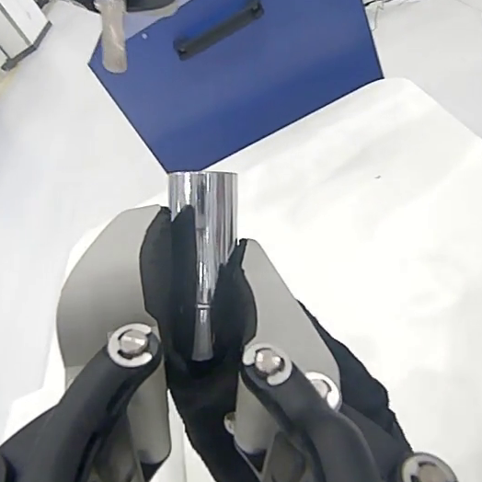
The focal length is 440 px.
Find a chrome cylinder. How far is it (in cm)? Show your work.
Position in the image: (206, 246)
Opposite edges: (202, 170), (205, 360)
Size in the image = √((205 - 202)² + (360 - 170)²) = 190 px
Actual size ≈ 4.9 cm
Distance from the camera = focal length × actual size / size in the image = 440 × 4.9 / 190 = 11.3 cm
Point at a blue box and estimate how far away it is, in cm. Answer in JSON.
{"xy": [248, 36], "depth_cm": 64.7}
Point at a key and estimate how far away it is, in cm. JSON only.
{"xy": [114, 36], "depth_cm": 15.5}
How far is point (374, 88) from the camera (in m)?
0.64
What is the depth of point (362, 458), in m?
0.07
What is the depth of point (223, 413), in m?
0.11
